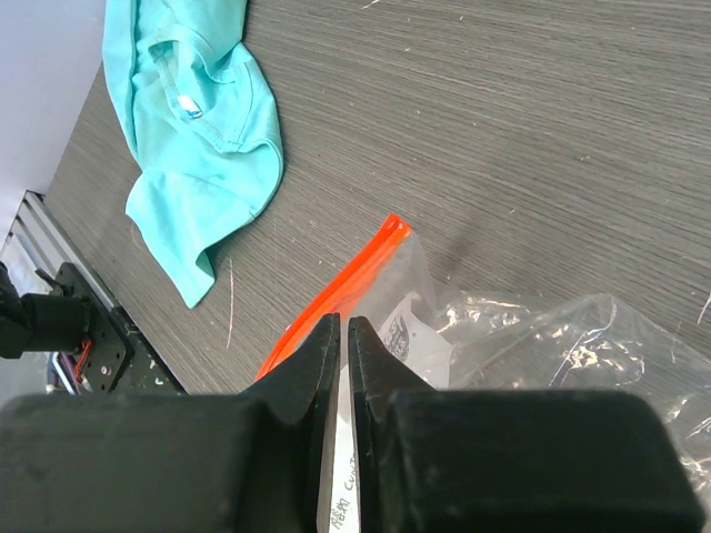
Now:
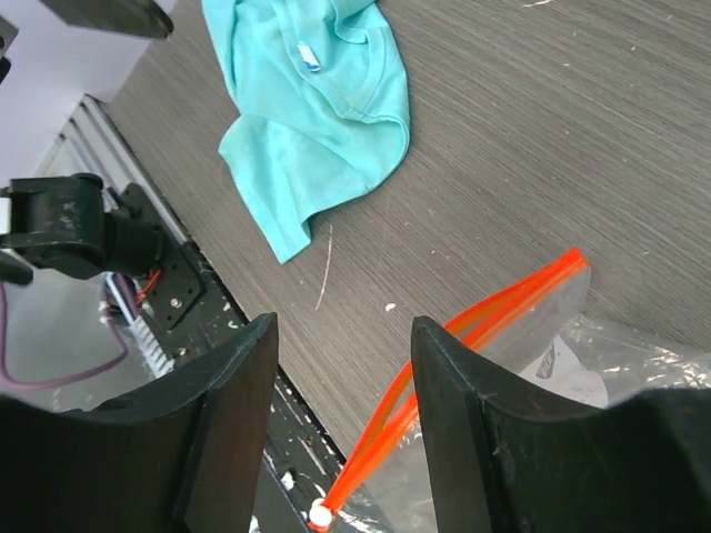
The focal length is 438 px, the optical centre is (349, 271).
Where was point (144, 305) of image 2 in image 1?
[84, 381]
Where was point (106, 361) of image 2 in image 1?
hidden
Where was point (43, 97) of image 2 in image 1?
out of view
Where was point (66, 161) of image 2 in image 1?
[13, 256]
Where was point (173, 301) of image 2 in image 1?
[103, 369]
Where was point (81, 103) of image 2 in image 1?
[24, 200]
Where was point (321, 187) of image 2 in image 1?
[210, 223]
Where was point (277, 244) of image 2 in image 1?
[185, 290]
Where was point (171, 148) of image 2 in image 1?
[96, 221]
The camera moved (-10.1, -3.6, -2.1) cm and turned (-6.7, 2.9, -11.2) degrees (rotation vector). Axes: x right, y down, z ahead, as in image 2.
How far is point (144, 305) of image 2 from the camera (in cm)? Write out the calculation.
Same point in image 1: (84, 381)
Lens distortion: small
Without the rotation = (84, 381) rotated by (6.7, -2.9, 11.2) degrees = (45, 275)
Parallax in x = 45 − 144 = -99 px
Pixels from centre = 45 − 349 = -304 px
Depth = (focal length × move right − pixels from centre × move ahead) ÷ parallax = (438 × (-10.1) − (-304) × (-2.1)) ÷ (-99) = (-4423.8 − 638.4) ÷ (-99) = -5062.2 ÷ (-99) = 51.1 cm
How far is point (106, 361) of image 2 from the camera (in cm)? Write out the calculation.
Same point in image 1: hidden, so can't triangulate
Estimated depth ≈ 53.0 cm
